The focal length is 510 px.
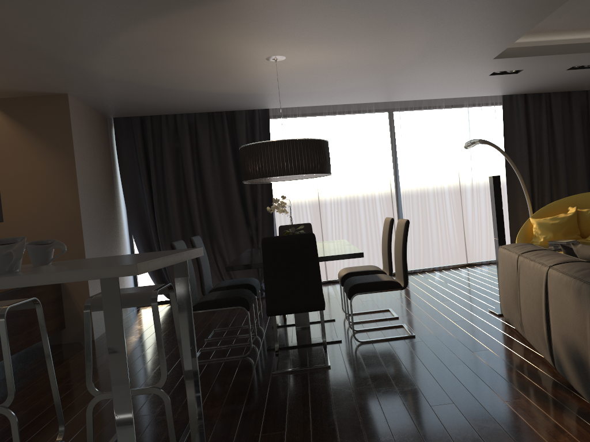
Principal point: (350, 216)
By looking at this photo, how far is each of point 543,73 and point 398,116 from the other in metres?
2.13

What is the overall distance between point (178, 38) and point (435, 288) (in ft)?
13.2

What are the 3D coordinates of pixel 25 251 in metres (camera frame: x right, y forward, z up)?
(-3.25, 5.06, -0.36)

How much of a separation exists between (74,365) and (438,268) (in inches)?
198

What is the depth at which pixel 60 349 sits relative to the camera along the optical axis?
4892 mm

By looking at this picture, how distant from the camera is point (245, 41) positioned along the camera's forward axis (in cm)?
402

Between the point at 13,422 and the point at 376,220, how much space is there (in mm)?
5596

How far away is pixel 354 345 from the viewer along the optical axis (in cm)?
407

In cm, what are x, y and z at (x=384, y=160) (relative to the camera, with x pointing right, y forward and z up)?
(50, 754, 82)

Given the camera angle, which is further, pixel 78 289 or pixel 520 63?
pixel 520 63

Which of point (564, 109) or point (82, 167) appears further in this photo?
point (564, 109)

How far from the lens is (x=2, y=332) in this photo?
7.88 ft

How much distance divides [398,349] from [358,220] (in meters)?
3.75

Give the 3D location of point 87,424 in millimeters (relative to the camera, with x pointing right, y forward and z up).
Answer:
(-1255, 2412, -993)

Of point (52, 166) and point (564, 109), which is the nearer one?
point (52, 166)

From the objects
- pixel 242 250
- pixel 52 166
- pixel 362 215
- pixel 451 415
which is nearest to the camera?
pixel 451 415

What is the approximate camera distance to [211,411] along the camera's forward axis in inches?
117

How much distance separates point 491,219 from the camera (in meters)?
7.88

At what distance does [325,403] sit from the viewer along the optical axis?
294 cm

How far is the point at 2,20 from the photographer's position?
3208mm

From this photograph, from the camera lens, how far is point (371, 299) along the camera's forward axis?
591 cm

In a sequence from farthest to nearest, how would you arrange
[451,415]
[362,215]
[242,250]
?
[362,215] → [242,250] → [451,415]

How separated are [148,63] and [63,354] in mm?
2758
